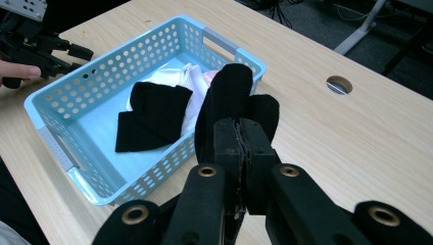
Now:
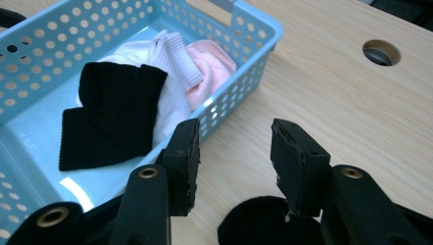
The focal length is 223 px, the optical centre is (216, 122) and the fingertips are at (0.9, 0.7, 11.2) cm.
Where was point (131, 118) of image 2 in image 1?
[166, 119]
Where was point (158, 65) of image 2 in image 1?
[187, 86]
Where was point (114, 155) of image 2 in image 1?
[153, 143]
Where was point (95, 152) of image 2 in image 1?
[140, 140]
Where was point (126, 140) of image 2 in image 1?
[162, 132]
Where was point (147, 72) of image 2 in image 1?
[179, 90]
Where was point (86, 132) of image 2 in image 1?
[134, 127]
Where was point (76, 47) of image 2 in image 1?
[128, 71]
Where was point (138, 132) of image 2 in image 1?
[172, 127]
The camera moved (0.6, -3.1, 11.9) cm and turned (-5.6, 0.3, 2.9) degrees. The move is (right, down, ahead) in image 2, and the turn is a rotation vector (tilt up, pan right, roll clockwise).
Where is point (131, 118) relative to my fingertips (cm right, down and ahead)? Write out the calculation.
Same point in image 1: (166, 119)
Lens distortion: small
Corrected for the turn = (166, 119) rotated by (5.6, -0.3, -2.9) degrees = (164, 100)
Parallax in x = 164 − 131 = 33 px
Pixels from centre = 164 − 216 = -52 px
Depth = (focal length × move right − pixels from centre × move ahead) ÷ parallax = (223 × 0.6 − (-52) × 11.9) ÷ 33 = (133.8 − (-618.8)) ÷ 33 = 752.6 ÷ 33 = 22.8 cm
Right of the camera = (x − centre x) × depth ÷ focal length = (131 − 216) × 22.8 ÷ 223 = -8.7 cm
Down from the camera = (y − centre y) × depth ÷ focal length = (118 − 122) × 22.8 ÷ 223 = -0.4 cm
From the fingertips = (right, down, depth) − fingertips = (-8.7, -0.4, 22.8) − (0.9, 0.7, 11.2) = (-9.6, -1.1, 11.6) cm
Between the fingers? no
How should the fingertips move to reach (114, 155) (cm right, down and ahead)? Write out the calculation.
Same point in image 1: (153, 143)
Lens distortion: small
Corrected for the turn = (153, 143) rotated by (5.6, -0.3, -2.9) degrees = (153, 124)
Parallax in x = 153 − 114 = 39 px
Pixels from centre = 153 − 216 = -63 px
Depth = (focal length × move right − pixels from centre × move ahead) ÷ parallax = (223 × 0.6 − (-63) × 11.9) ÷ 39 = (133.8 − (-749.7)) ÷ 39 = 883.5 ÷ 39 = 22.7 cm
Right of the camera = (x − centre x) × depth ÷ focal length = (114 − 216) × 22.7 ÷ 223 = -10.4 cm
Down from the camera = (y − centre y) × depth ÷ focal length = (155 − 122) × 22.7 ÷ 223 = 3.4 cm
From the fingertips = (right, down, depth) − fingertips = (-10.4, 3.4, 22.7) − (0.9, 0.7, 11.2) = (-11.3, 2.7, 11.5) cm
Between the fingers? no
